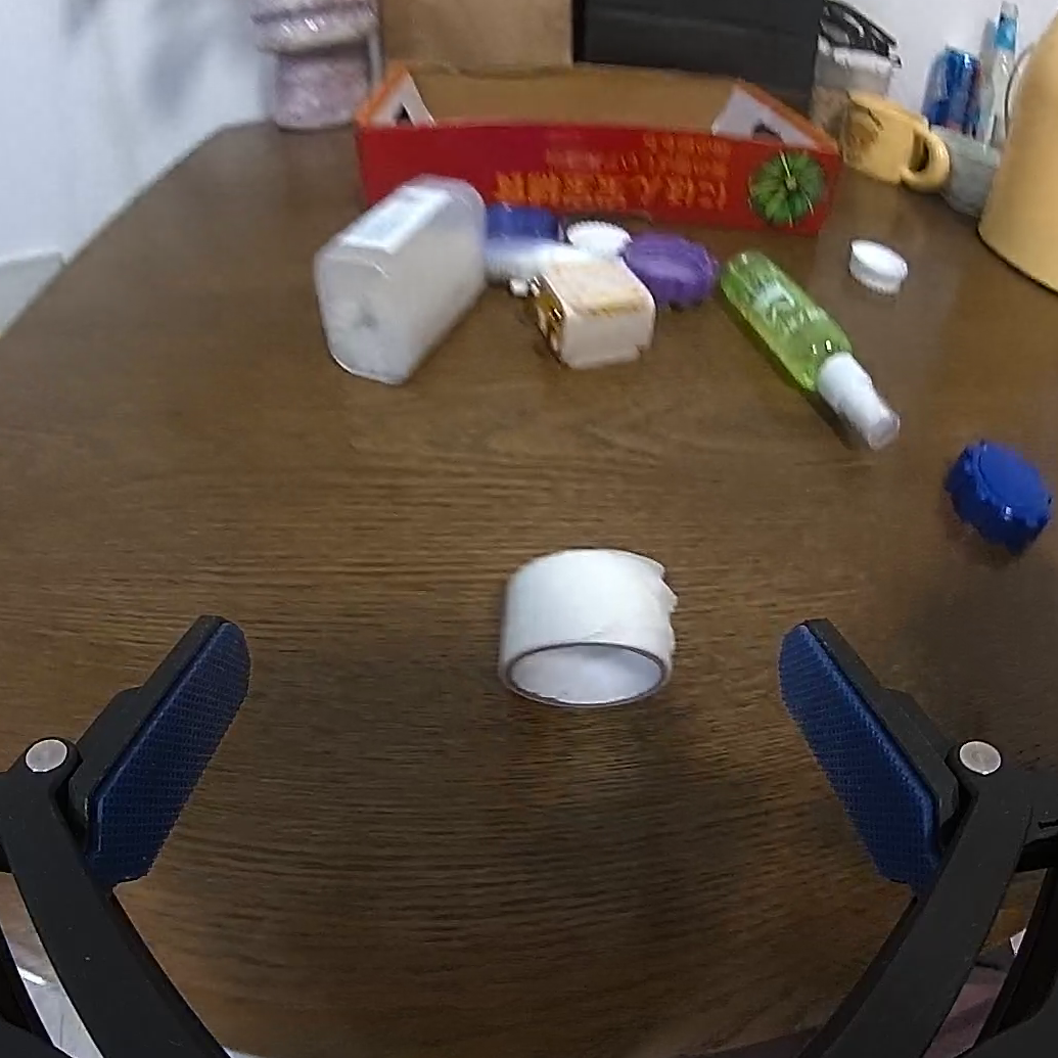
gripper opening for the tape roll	4.2 cm
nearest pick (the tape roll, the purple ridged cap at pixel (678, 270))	the tape roll
